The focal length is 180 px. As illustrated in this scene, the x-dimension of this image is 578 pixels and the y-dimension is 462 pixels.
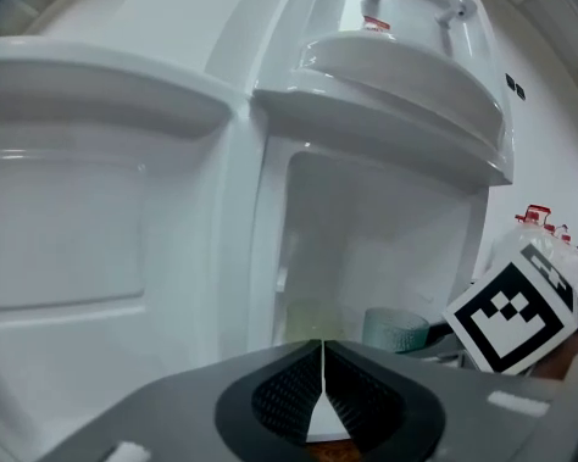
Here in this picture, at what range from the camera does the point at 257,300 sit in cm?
18.2

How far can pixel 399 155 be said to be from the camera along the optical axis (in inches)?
6.57

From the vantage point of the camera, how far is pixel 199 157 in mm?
142

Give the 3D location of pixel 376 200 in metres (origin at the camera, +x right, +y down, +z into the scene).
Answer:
(0.164, -0.062, 0.324)

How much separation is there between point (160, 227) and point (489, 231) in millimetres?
1075

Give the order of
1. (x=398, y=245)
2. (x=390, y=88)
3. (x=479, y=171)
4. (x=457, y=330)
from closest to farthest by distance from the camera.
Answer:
1. (x=457, y=330)
2. (x=390, y=88)
3. (x=479, y=171)
4. (x=398, y=245)

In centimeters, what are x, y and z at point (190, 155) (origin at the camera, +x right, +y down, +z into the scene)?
(-8.1, -6.2, 14.3)

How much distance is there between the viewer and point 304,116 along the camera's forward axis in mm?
156

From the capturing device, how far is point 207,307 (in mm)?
151

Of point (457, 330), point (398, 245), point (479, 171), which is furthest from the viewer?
point (398, 245)

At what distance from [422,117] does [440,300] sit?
250 mm

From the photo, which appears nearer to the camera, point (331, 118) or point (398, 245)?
point (331, 118)

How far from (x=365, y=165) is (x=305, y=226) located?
0.187m

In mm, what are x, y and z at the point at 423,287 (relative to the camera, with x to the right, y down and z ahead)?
(222, 91, 244)

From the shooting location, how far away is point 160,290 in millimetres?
144

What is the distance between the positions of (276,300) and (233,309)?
52 mm

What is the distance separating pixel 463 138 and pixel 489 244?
86.6 centimetres

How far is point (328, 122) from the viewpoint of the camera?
0.157 m

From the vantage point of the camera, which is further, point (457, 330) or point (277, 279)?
point (277, 279)

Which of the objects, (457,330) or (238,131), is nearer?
(457,330)

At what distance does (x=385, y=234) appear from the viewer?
335 mm

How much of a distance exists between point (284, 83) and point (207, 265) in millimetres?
155

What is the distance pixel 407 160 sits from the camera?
0.167m
